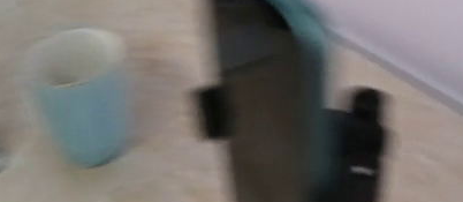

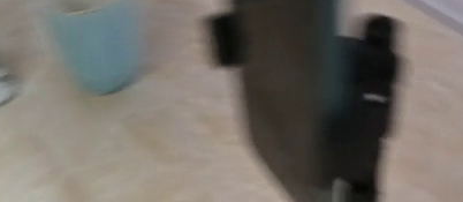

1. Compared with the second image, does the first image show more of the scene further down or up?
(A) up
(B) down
A
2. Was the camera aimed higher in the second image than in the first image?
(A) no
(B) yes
A
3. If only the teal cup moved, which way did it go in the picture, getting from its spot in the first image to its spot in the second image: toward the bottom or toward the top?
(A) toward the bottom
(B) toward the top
B
